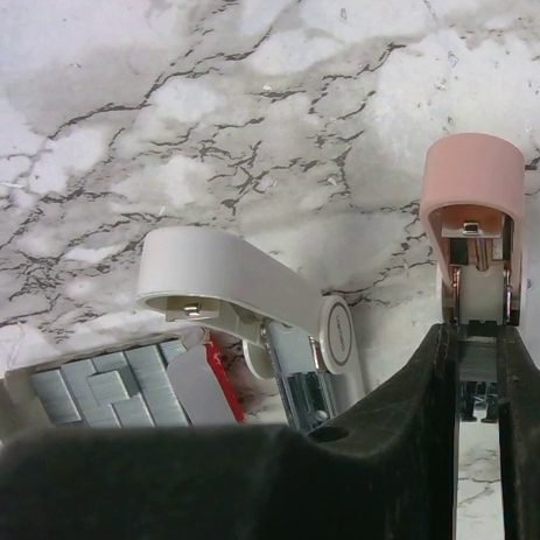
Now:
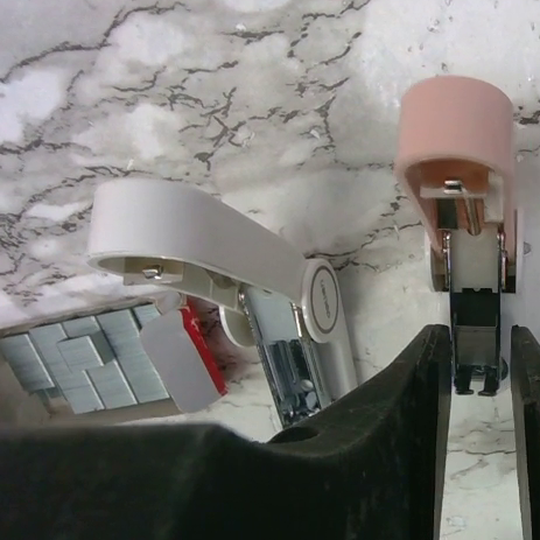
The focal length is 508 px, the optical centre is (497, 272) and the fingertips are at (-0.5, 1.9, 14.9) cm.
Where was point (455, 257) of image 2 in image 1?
[463, 291]
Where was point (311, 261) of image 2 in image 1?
[328, 298]
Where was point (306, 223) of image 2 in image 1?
[322, 262]
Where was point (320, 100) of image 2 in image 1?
[337, 151]
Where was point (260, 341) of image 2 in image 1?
[279, 373]
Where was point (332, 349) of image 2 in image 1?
[346, 380]
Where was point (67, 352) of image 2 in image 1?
[95, 386]
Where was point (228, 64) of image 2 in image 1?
[254, 120]
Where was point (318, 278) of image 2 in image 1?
[334, 313]
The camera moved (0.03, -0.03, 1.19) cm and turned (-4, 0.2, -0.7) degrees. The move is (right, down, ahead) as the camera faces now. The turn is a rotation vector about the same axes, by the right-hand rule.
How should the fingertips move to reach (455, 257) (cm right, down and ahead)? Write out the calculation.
Match in image 1: (463, 291)
Lens distortion: small
Without the rotation = (463, 291) rotated by (4, -0.2, 0.7) degrees = (461, 255)
Disparity in x = 461 - 455 = 6 px, too small to triangulate
Depth by eye ~ 14.2 cm
Right of the camera = (x - centre x) * depth / focal length = (455 - 497) * 14.2 / 508 = -1.2 cm
Down from the camera = (y - centre y) * depth / focal length = (257 - 272) * 14.2 / 508 = -0.4 cm
From the fingertips = (right, down, depth) - fingertips = (-1.2, -0.4, 14.2) - (-0.5, 1.9, 14.9) = (-0.7, -2.3, -0.7) cm
Between the fingers? no
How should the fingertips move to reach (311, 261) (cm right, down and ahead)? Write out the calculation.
Match in image 1: (328, 298)
Lens distortion: small
Without the rotation = (328, 298) rotated by (4, -0.2, 0.7) degrees = (326, 260)
Disparity in x = 326 - 311 = 15 px
Pixels from centre = 326 - 497 = -171 px
Depth = (focal length * move right - pixels from centre * move ahead) / disparity = (508 * 0.03 - (-171) * 1.19) / 15 = (15.24 - (-203.49)) / 15 = 218.73 / 15 = 14.6 cm
Right of the camera = (x - centre x) * depth / focal length = (311 - 497) * 14.6 / 508 = -5.3 cm
Down from the camera = (y - centre y) * depth / focal length = (261 - 272) * 14.6 / 508 = -0.3 cm
From the fingertips = (right, down, depth) - fingertips = (-5.3, -0.3, 14.6) - (-0.5, 1.9, 14.9) = (-4.8, -2.2, -0.3) cm
Between the fingers? maybe
